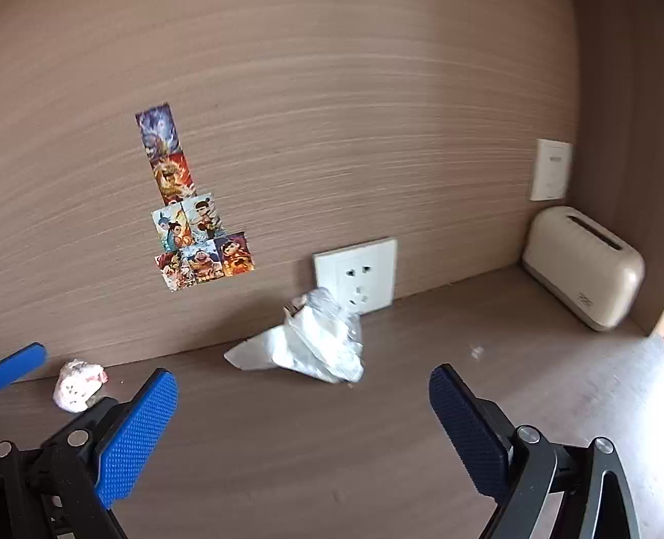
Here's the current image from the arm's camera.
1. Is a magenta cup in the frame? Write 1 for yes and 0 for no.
0
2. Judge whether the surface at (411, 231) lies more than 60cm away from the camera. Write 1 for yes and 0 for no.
0
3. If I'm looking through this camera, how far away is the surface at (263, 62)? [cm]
19cm.
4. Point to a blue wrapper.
Can't see any blue wrapper.
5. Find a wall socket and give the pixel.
(358, 276)
